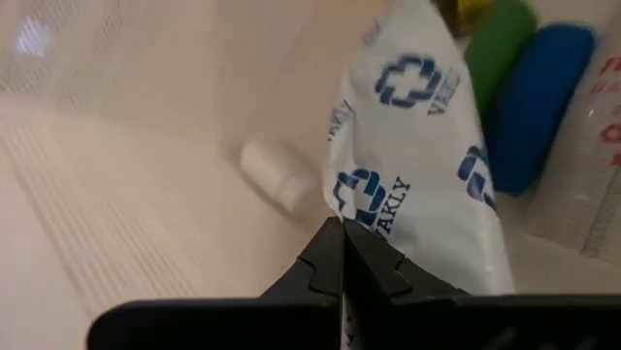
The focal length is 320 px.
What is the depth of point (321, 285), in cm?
6.2
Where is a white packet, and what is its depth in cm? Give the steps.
Location: (408, 180)
Opposite edges: (324, 173), (482, 140)
Size in pixels = sqrt((482 - 324)^2 + (173 - 140)^2) = 161 px
Physical size: about 5.9 cm
Depth = focal length * physical size / size in pixels = 320 * 5.9 / 161 = 11.7 cm
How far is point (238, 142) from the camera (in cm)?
33.8
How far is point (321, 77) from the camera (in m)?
0.30
